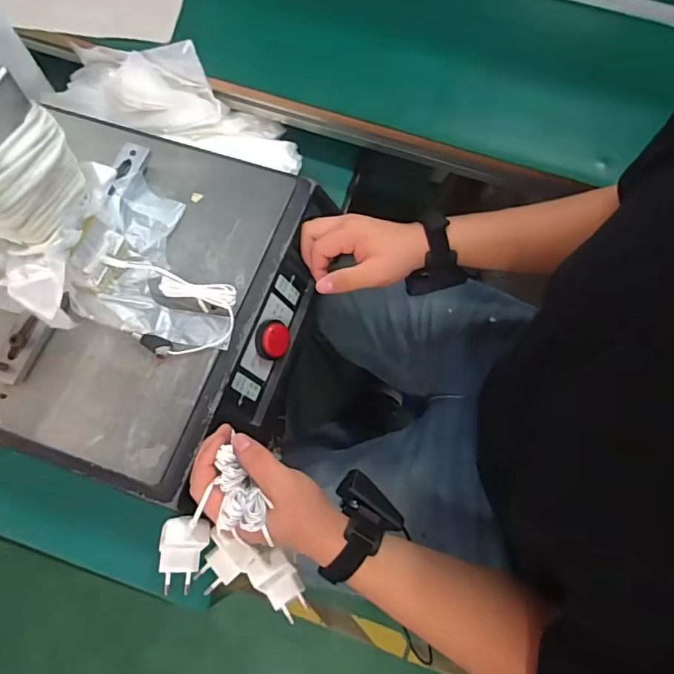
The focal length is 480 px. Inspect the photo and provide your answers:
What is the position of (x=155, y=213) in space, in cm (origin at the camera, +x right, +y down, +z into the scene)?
(-19.4, -13.2, 51.9)

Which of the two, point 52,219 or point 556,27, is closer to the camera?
point 52,219

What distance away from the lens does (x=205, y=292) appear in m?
0.474

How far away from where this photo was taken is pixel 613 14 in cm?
66.0

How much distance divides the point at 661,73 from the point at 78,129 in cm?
73.1

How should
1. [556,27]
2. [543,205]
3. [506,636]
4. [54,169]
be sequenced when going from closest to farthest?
[54,169] → [506,636] → [543,205] → [556,27]

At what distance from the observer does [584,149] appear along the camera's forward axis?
0.589m

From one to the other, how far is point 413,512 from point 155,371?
1.128 ft

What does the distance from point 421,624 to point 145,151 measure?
550mm

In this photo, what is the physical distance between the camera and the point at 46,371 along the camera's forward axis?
46.6 cm

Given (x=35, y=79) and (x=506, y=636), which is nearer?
(x=506, y=636)

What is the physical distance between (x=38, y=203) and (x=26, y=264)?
2.24 inches

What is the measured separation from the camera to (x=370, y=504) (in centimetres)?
47.2

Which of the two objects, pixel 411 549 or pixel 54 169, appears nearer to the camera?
pixel 54 169

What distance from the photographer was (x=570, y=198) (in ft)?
1.695

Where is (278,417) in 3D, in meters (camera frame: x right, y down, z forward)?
(-0.106, 0.146, 0.879)

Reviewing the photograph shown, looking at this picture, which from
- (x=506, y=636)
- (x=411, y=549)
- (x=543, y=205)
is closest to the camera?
(x=506, y=636)

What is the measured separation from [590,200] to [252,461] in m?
0.424

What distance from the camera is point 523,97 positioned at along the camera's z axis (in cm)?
62.2

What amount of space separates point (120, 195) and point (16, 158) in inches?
7.06

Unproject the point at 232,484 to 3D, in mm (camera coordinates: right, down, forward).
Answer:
(-87, 124, 405)

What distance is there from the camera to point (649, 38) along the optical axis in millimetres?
647

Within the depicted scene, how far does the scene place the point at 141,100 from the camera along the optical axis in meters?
0.607
